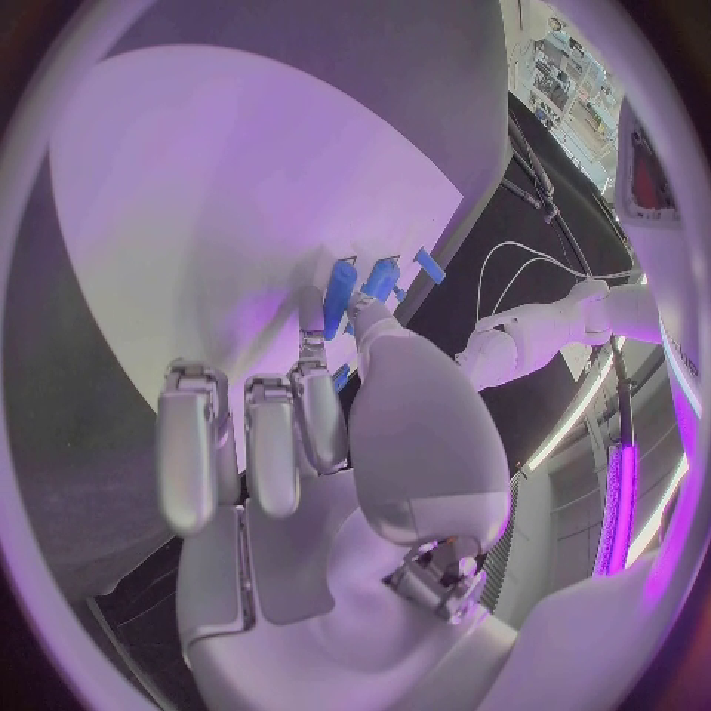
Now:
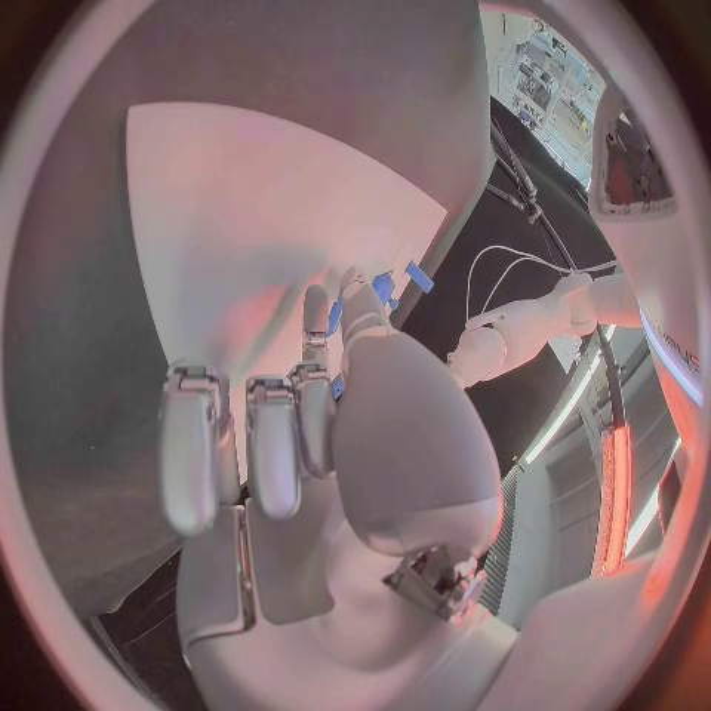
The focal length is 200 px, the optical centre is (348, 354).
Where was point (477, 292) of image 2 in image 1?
[489, 290]
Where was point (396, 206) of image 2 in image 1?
[406, 178]
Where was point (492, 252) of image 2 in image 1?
[506, 249]
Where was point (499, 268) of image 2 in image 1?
[513, 267]
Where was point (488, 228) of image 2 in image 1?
[502, 225]
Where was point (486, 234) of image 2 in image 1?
[500, 231]
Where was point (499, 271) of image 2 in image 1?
[513, 270]
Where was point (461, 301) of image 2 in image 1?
[471, 301]
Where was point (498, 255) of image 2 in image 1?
[513, 252]
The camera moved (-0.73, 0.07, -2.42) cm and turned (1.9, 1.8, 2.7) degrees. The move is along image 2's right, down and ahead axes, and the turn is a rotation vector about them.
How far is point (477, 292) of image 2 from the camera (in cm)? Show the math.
Match in image 1: (489, 290)
Lens distortion: too large to triangulate
Estimated depth ≈ 66.8 cm
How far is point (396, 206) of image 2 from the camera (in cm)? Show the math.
Match in image 1: (406, 178)
Lens distortion: too large to triangulate
Estimated depth ≈ 14.7 cm
